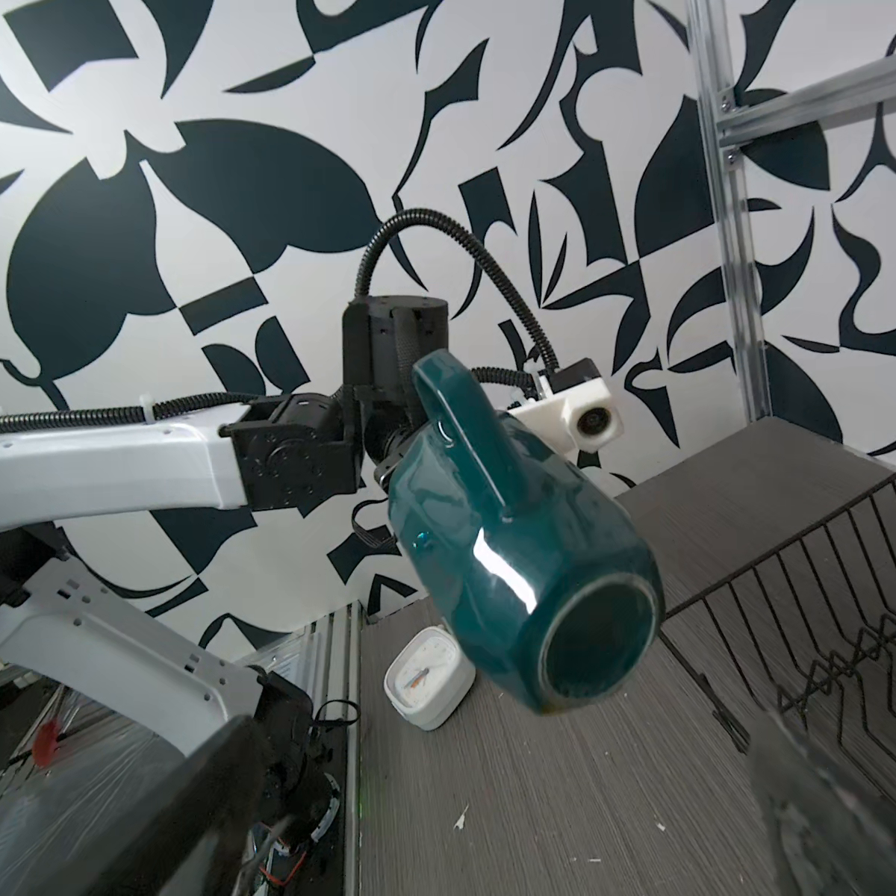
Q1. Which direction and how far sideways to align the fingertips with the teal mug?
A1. 0.009 metres to the right.

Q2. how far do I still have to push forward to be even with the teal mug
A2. 0.063 metres.

